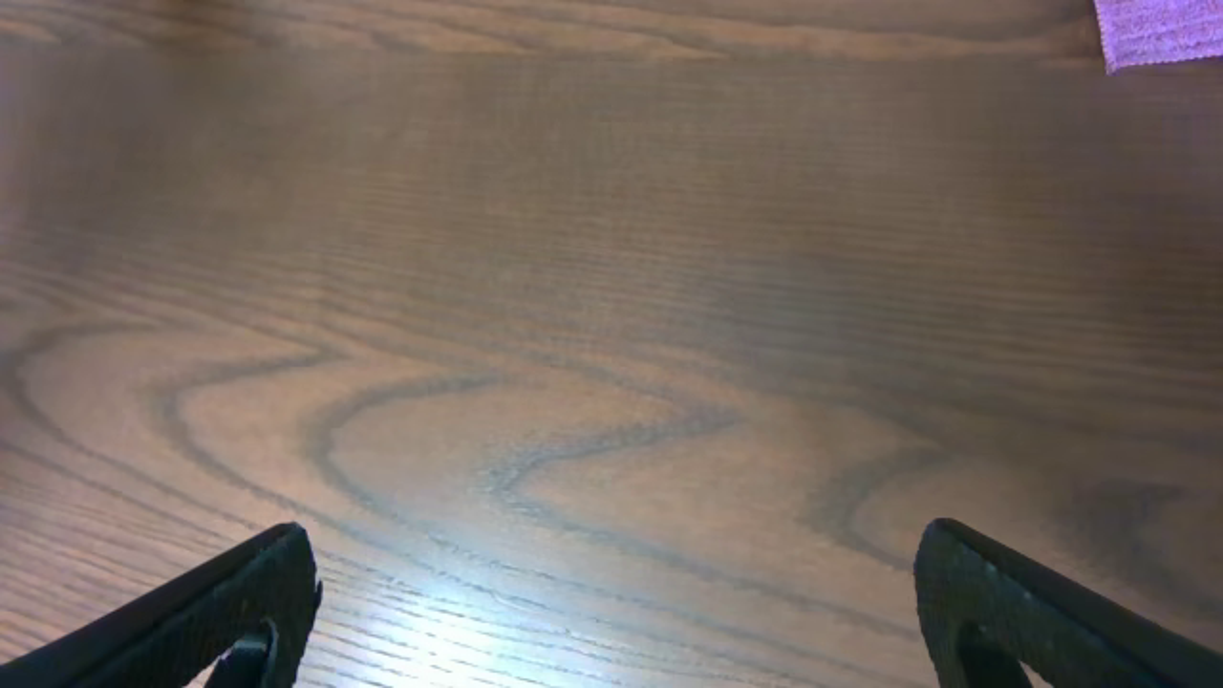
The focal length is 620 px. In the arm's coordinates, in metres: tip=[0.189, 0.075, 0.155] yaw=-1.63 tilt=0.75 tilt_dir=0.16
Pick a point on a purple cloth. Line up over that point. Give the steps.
Purple cloth: pixel (1157, 31)
Where the gripper would land: (688, 546)
Offset right in the picture ≈ 0.202 m
Offset up in the picture ≈ 0.205 m
Picture right, in the arm's axes = (cos(yaw), sin(yaw)) = (cos(-1.63), sin(-1.63)) = (-0.059, -0.998)
Picture up, in the arm's axes = (-sin(yaw), cos(yaw)) = (0.998, -0.059)
Move = offset right × picture right + offset up × picture up = 0.202 × (-0.059, -0.998) + 0.205 × (0.998, -0.059) = (0.193, -0.214) m
New position = tip + move = (0.189, 0.075) + (0.193, -0.214) = (0.382, -0.139) m
Distance to move = √(0.193² + (-0.214)²) = 0.288 m
Lined up before moving (within 0.02 m)? 0.288 ≥ 0.02, so no
